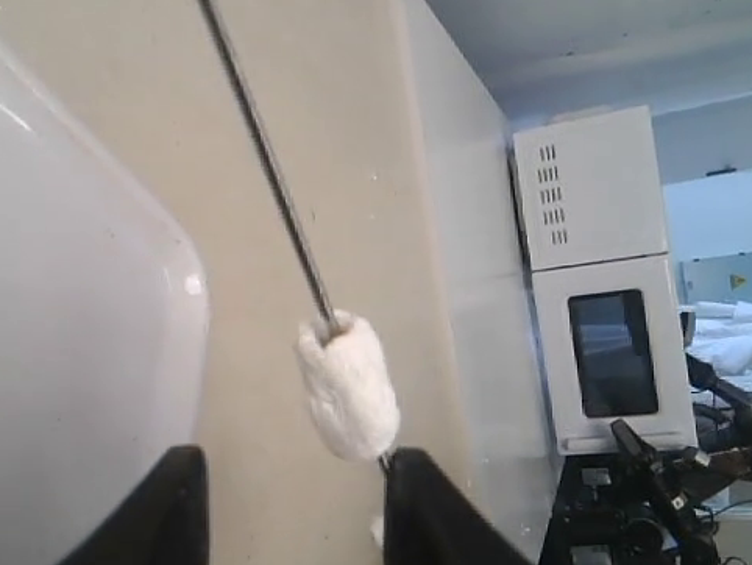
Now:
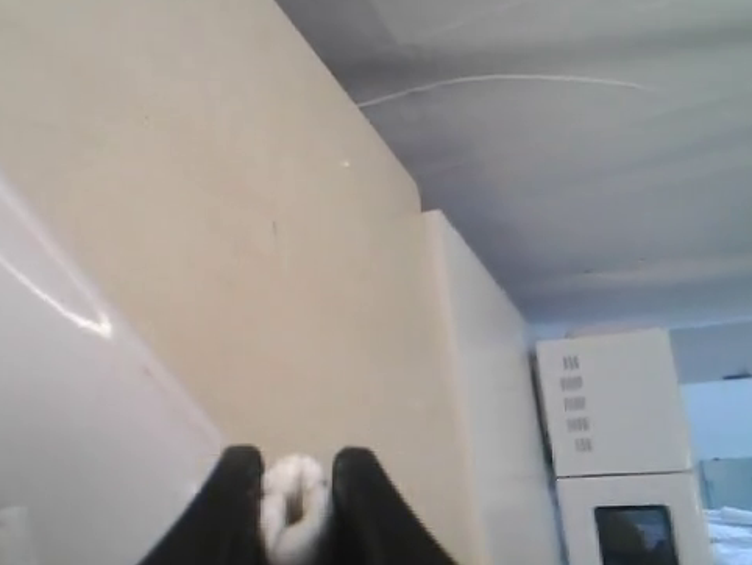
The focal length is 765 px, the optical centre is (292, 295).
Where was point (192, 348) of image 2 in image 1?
[63, 49]
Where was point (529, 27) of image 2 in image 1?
out of view
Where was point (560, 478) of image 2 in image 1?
[536, 272]
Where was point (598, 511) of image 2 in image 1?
[572, 300]
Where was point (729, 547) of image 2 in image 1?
[702, 339]
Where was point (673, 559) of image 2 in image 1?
[644, 340]
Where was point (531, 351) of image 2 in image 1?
[508, 146]
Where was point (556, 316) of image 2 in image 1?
[536, 111]
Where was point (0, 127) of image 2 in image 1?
out of view
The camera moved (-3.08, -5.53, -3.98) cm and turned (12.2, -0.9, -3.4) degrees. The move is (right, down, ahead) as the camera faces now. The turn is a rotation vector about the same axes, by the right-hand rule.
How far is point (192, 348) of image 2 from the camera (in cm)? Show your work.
Same point in image 1: (63, 49)
Lens distortion: small
With the camera's turn undone = (63, 49) rotated by (-12.2, 0.9, 3.4) degrees = (96, 208)
Shift in y = 208 − 348 = -140 px
Pixels from centre = 208 − 295 = -87 px
Depth = (focal length × move down − pixels from centre × move ahead) ÷ shift = (765 × (-5.53) − (-87) × (-3.98)) ÷ (-140) = (-4230.45 − 346.26) ÷ (-140) = -4576.71 ÷ (-140) = 32.7 cm
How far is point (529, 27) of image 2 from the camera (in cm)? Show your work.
Same point in image 1: out of view, so can't triangulate
Depth ≈ 74.0 cm
